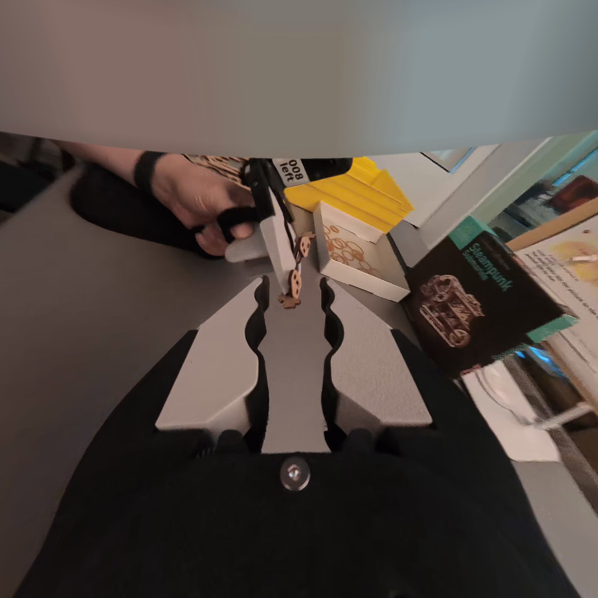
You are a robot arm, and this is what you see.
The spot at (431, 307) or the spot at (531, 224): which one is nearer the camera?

the spot at (431, 307)

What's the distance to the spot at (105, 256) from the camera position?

approximately 249 millimetres

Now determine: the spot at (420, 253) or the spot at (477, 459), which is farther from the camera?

the spot at (420, 253)

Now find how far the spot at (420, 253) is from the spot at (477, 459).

approximately 727 millimetres

